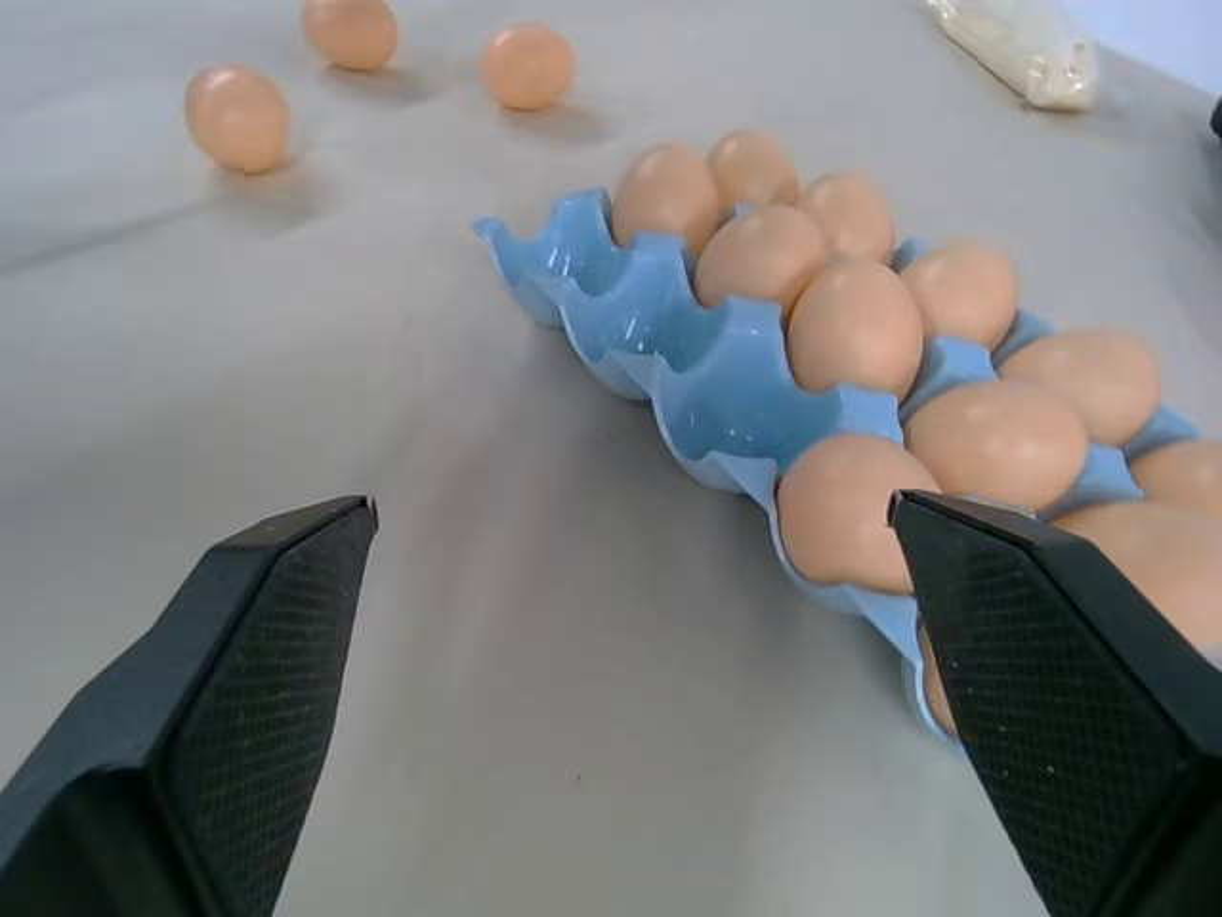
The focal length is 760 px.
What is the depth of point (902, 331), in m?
0.226
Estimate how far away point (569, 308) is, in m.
0.235
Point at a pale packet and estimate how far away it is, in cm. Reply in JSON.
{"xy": [1020, 44], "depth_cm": 52.3}
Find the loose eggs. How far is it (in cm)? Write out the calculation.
Position in the image: (239, 115)
Endpoints: (237, 67), (237, 170)
Apparent size = 170 - 67 = 103 px
True size ≈ 3.9 cm
Distance = focal length · true size / apparent size = 760 · 3.9 / 103 = 28.8 cm
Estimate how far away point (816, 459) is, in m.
0.188
